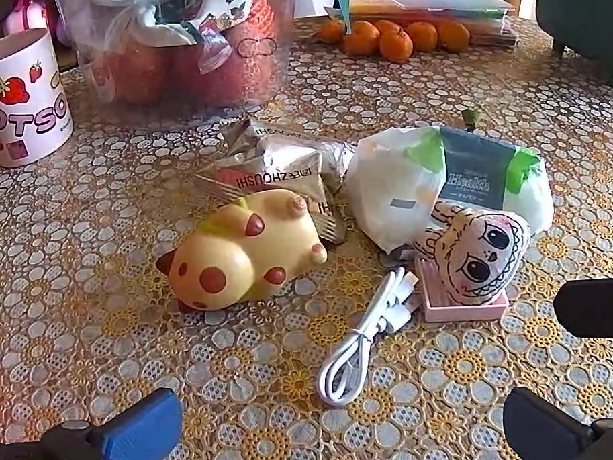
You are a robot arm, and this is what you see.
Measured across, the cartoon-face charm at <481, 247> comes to 5 cm.
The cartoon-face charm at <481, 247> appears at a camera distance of 23 cm.
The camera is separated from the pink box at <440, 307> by 24 cm.
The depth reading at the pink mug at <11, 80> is 29 cm.
